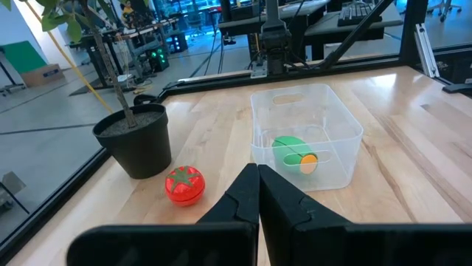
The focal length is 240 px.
Q: Which of the red tomato at [184, 179] or the potted plant has the larger y coordinate if y increases downward in the image?
A: The red tomato.
Q: With the camera turning rightward, would whatever is at the centre of the current view leave the shot later or earlier than the potted plant?
A: Later.
